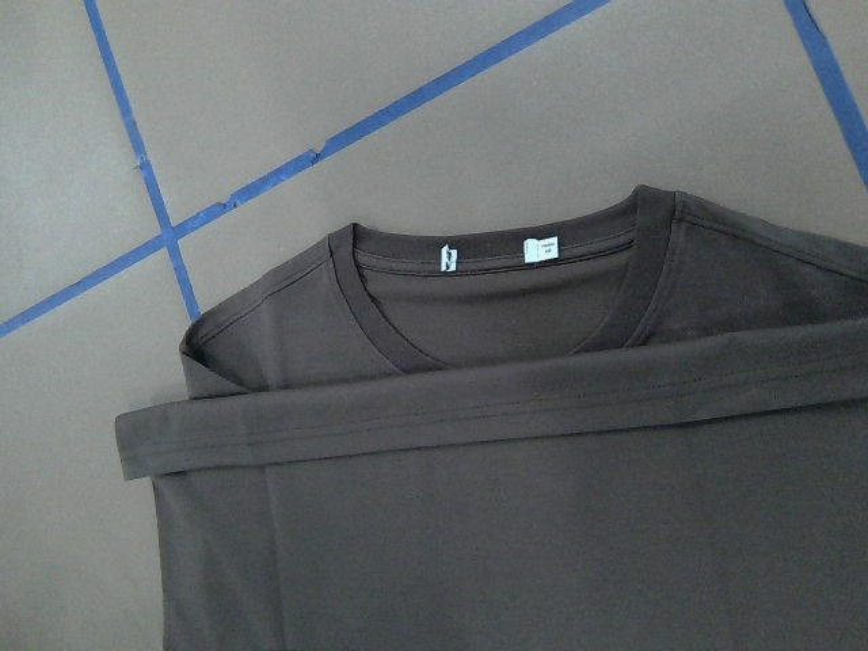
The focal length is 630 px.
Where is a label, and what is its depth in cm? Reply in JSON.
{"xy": [537, 250], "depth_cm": 34.2}
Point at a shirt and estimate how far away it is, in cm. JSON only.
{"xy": [577, 433], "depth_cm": 33.3}
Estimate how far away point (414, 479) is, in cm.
37.2
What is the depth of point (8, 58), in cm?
48.7
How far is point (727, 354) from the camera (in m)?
0.296
